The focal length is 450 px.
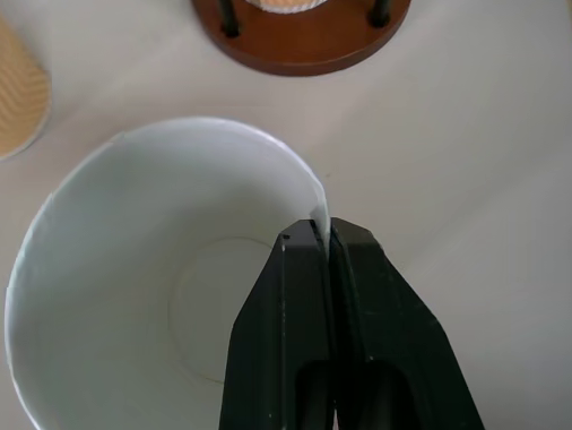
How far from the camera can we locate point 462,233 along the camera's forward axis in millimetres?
189

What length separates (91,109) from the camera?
0.680 ft

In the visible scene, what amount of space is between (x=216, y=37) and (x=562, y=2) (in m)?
0.163

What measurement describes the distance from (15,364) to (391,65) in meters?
0.186

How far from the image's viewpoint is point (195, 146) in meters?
0.100

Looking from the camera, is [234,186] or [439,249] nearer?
[234,186]

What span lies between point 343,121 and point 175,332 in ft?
0.379

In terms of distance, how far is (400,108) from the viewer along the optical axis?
7.94 inches

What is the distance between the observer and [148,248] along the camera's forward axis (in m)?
0.127

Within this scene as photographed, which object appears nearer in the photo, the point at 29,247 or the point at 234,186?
the point at 29,247

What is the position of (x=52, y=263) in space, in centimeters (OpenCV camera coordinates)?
(-4.9, 1.0, 9.3)

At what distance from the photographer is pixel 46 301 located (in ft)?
0.300

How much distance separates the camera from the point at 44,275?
3.62 inches

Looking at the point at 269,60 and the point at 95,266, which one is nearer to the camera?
the point at 95,266

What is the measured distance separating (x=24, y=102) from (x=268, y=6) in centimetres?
11.5

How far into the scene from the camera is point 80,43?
0.214 meters

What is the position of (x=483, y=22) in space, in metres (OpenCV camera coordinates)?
(0.093, -0.091, 0.208)

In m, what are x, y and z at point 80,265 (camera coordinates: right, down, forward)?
(-0.045, 0.011, 0.096)

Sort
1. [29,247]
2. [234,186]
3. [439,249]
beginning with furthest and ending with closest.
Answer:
[439,249], [234,186], [29,247]

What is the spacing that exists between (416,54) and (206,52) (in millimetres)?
99

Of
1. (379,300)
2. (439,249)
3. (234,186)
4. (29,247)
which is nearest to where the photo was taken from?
(379,300)

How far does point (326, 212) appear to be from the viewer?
8.8 cm
